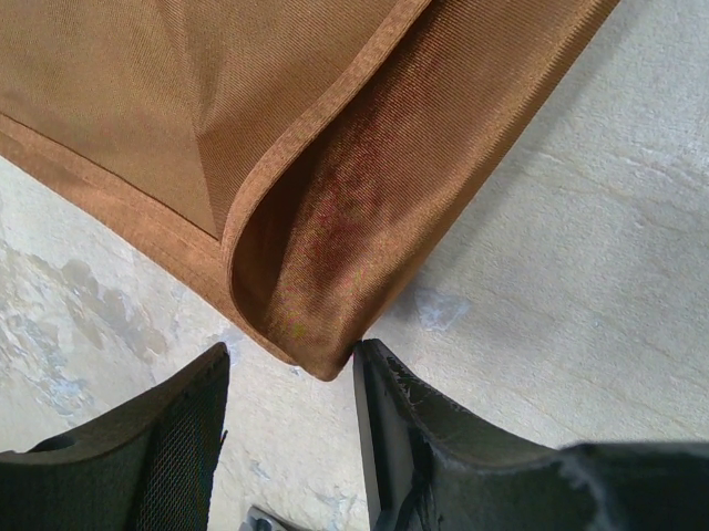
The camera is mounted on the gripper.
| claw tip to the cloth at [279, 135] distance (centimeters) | 6.5 |
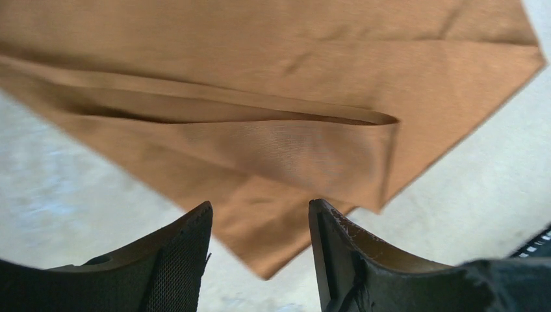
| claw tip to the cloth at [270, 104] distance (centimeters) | 6.6 |
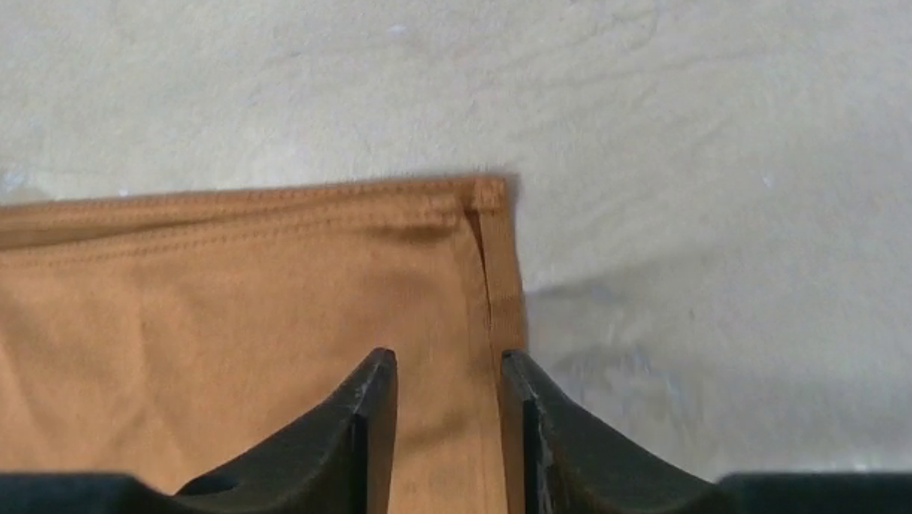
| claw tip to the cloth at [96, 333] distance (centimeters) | 13.5 |
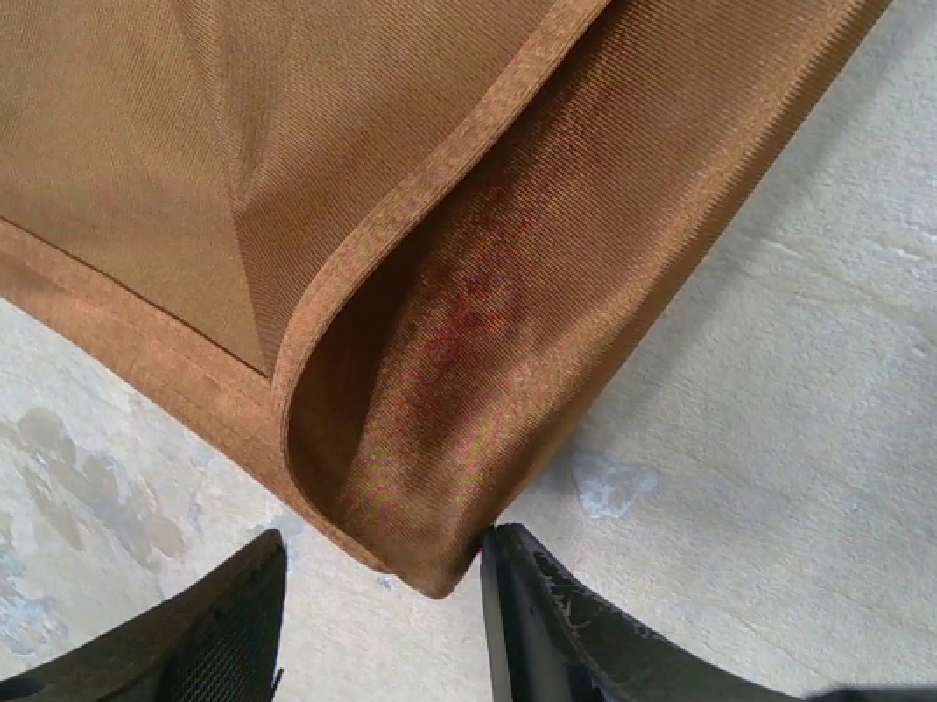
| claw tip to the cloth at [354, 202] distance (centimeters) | 6.5 |
